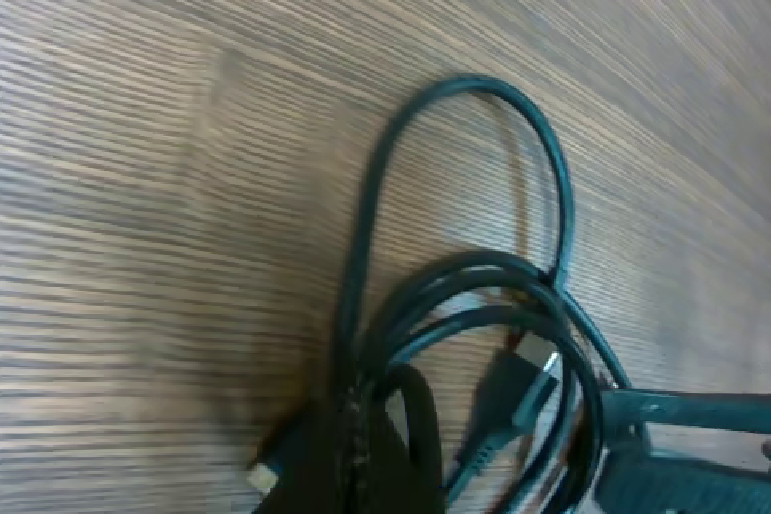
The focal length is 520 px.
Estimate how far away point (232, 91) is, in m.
0.132
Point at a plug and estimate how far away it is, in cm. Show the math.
Pixel: (521, 382)
Edges: (470, 480), (540, 338)
Apparent size = sqrt((540 - 470)**2 + (480 - 338)**2) = 158 px
Physical size ~ 5.7 cm
Depth = focal length * physical size / apparent size = 520 * 5.7 / 158 = 18.8 cm
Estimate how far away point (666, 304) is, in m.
0.266
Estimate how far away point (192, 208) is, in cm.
12.7
